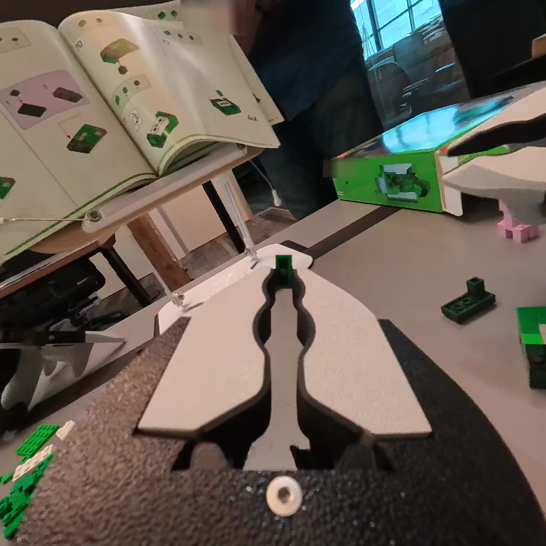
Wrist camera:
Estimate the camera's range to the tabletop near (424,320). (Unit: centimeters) Around 22.3 cm.
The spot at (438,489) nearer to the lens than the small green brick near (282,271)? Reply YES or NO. YES.
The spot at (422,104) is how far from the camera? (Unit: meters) Around 3.117 m.
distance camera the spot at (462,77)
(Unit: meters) Around 3.154 m.
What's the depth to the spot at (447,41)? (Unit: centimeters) Around 325.4 cm.
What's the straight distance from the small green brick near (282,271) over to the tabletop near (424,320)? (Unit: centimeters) Around 14.7 cm.
